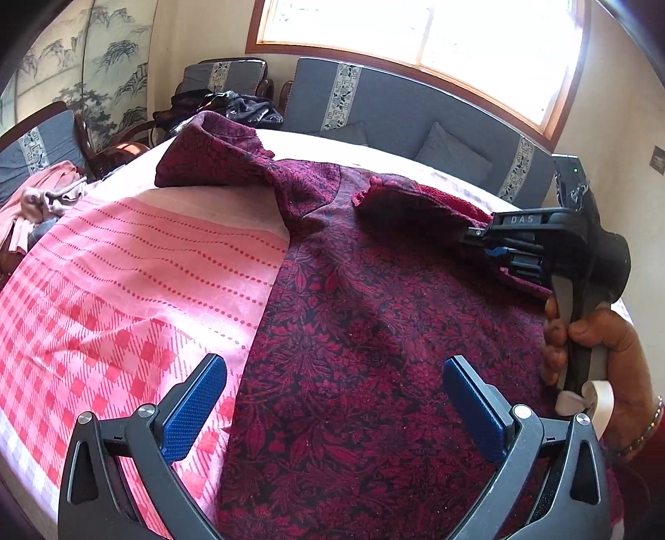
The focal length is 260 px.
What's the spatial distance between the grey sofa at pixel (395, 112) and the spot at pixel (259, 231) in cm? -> 118.3 cm
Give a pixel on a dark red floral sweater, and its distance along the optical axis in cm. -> (353, 311), 17.1 cm
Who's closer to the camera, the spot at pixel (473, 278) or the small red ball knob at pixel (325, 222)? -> This image doesn't seem to have a small red ball knob in it.
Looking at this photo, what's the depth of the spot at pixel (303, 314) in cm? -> 16.3 cm
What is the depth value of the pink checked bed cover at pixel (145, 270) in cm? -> 17.6 cm
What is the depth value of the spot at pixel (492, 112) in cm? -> 102.7 cm
